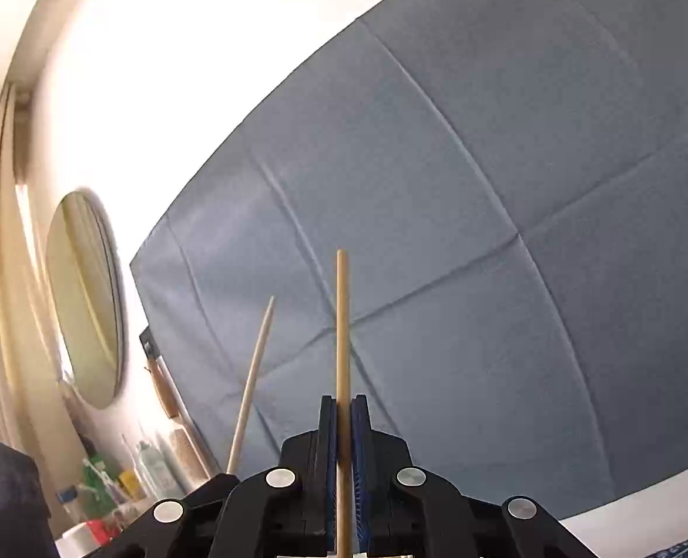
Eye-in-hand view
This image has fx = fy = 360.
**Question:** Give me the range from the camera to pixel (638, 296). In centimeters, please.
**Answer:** 23.9 cm from the camera.

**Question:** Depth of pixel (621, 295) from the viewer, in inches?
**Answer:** About 9.7 in from the camera.

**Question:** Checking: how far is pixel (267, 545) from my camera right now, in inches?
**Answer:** It's roughly 2.3 in from the lens.

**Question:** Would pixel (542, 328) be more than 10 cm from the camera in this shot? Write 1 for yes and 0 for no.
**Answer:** 1

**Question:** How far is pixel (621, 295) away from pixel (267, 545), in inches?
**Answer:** Best guess: 12.7 in.

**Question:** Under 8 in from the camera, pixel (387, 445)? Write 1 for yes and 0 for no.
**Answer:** 1

